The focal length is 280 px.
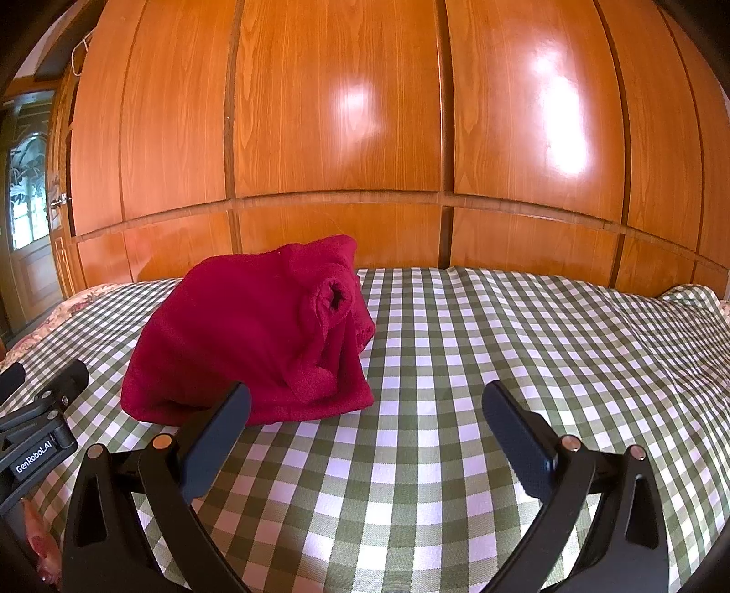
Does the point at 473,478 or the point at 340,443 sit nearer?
the point at 473,478

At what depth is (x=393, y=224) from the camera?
43.9cm

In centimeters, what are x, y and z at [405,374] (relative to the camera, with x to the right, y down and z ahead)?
(3.4, 5.5, 22.2)

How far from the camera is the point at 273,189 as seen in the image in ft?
1.350

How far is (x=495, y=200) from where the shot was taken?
411mm

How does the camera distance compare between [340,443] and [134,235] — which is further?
[134,235]

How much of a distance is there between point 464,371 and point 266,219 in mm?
383

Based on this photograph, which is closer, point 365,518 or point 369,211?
point 365,518

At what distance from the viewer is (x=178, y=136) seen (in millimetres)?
354

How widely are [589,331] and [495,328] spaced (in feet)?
0.444

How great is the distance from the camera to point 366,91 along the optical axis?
0.334m

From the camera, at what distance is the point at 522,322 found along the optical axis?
29.1 cm

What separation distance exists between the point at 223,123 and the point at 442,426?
512 millimetres

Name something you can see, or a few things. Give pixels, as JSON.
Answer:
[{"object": "rolled sleeve cuff", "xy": [335, 297]}]

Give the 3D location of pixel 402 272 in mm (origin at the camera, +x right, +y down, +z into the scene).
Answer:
(65, -57, 459)

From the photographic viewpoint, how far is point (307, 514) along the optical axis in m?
0.109

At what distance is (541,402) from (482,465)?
0.075m

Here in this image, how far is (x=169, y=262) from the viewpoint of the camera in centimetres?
47.0
